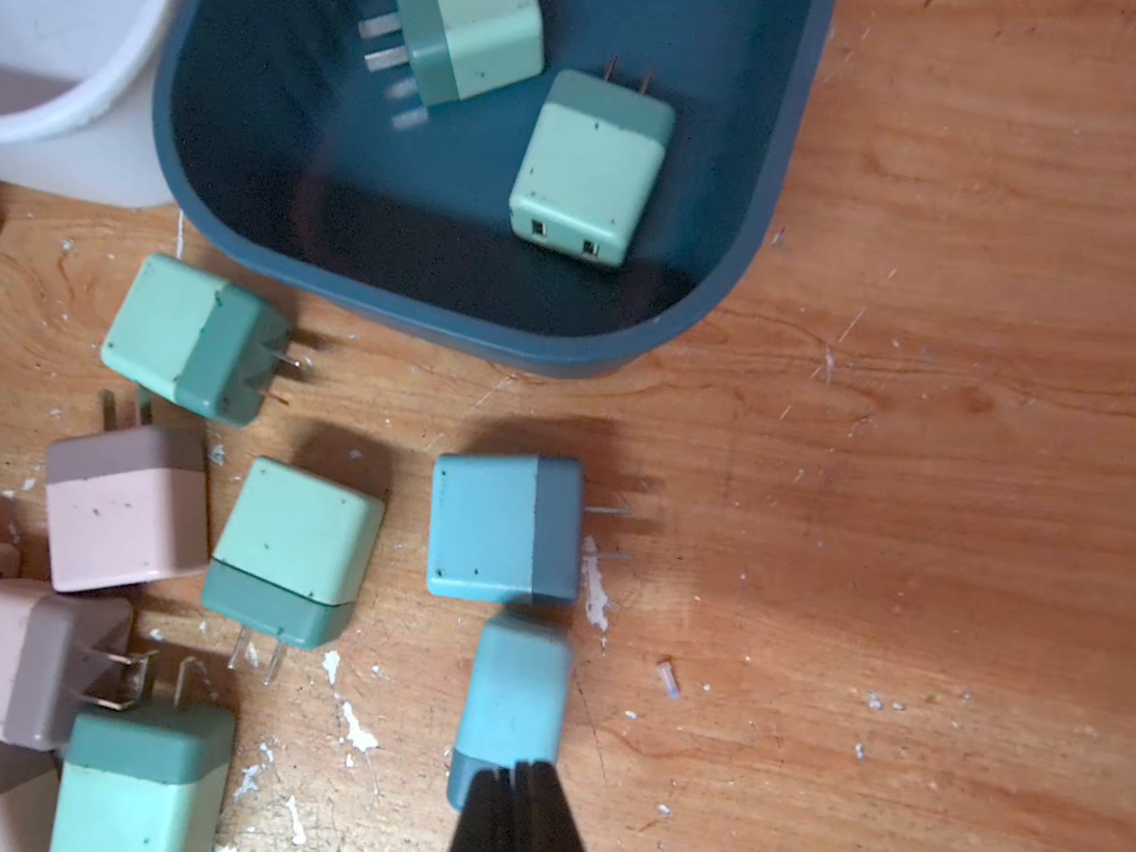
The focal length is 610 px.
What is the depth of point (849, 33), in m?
0.22
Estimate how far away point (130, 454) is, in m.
0.19
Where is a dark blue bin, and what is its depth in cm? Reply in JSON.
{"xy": [354, 207], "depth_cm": 22.2}
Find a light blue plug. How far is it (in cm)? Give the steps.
Location: (516, 697)
Endpoints: (464, 707), (561, 730)
Span in pixels = √((561 − 464)² + (730 − 707)²) = 100 px
Physical span ≈ 2.7 cm
Depth = focal length × physical span ÷ span in pixels = 610 × 2.7 ÷ 100 = 16.5 cm
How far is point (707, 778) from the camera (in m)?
0.19
